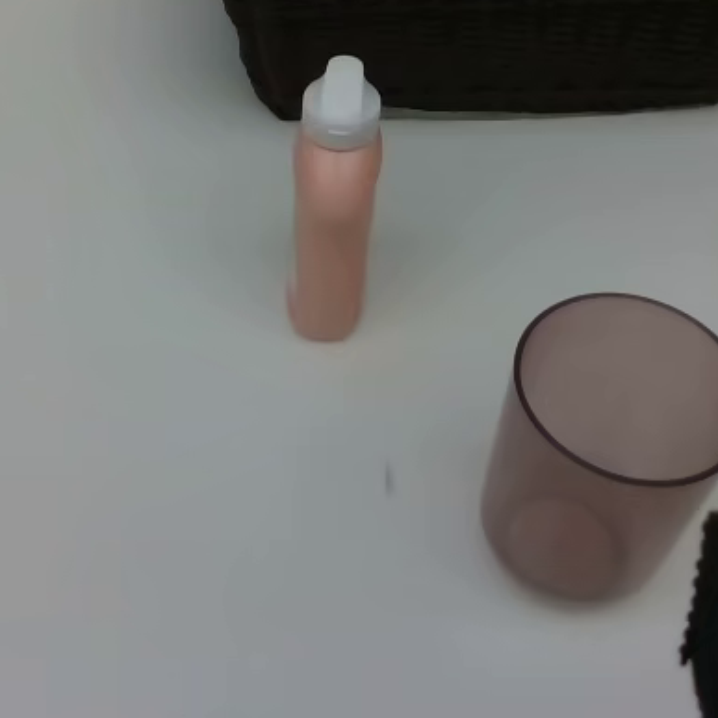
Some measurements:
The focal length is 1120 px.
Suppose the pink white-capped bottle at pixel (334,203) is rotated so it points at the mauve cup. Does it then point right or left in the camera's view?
Right
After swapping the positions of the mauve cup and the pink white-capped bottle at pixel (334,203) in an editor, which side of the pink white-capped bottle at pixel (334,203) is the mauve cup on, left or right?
Left
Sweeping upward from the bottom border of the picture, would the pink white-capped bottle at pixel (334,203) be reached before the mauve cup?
No
